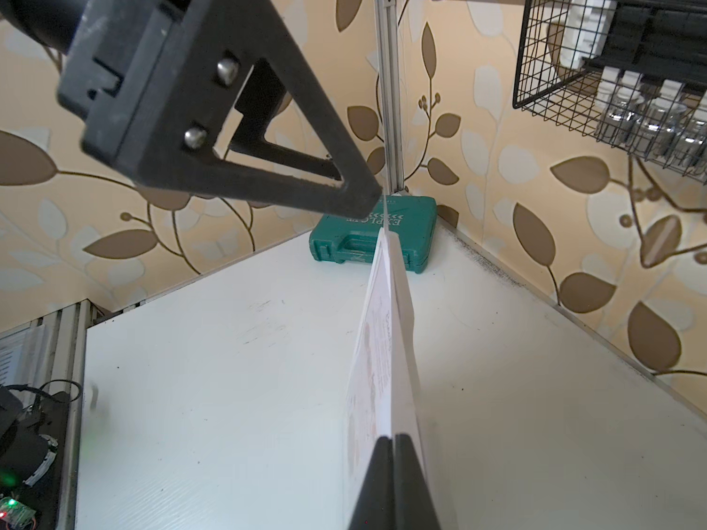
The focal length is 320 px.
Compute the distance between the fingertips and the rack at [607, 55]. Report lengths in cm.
~28.5 centimeters
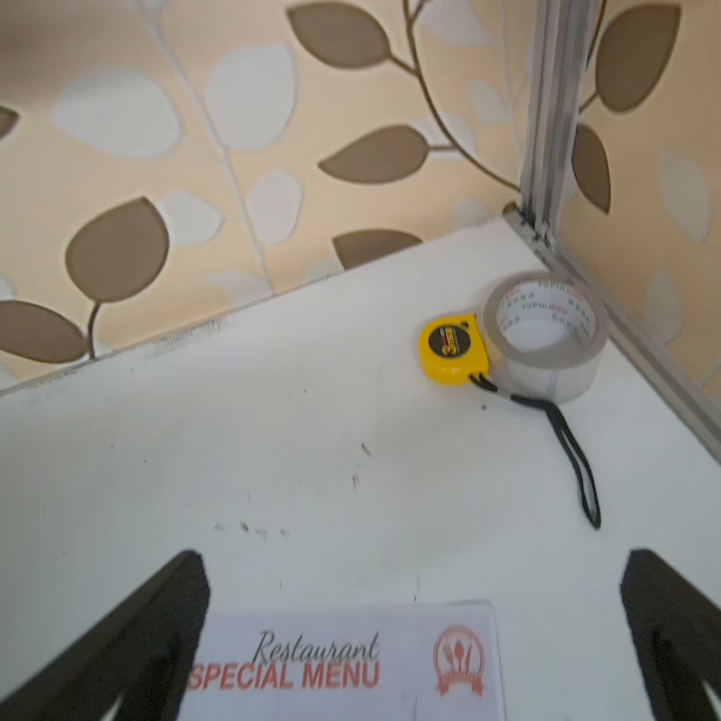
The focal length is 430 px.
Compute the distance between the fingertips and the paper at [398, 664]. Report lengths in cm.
~19.4 centimeters
